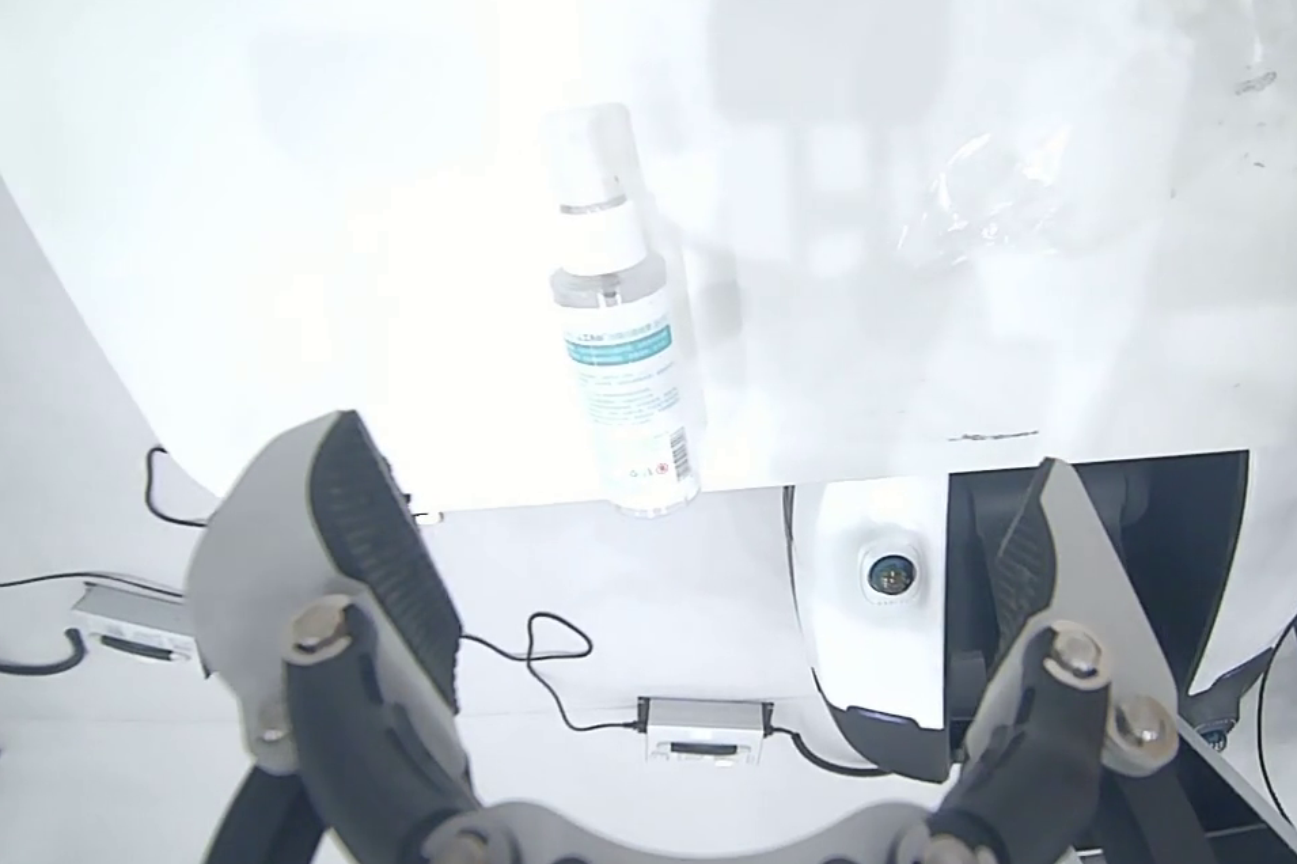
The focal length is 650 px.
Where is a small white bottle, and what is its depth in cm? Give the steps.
Location: (611, 299)
Opposite edges: (575, 110), (656, 515)
Apparent size = √((656 − 575)² + (515 − 110)²) = 413 px
Real size ≈ 14.0 cm
Depth = focal length × real size / apparent size = 650 × 14.0 / 413 = 22.0 cm
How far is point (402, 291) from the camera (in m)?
0.24
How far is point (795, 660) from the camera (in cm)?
126.7
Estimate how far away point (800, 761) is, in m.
1.42
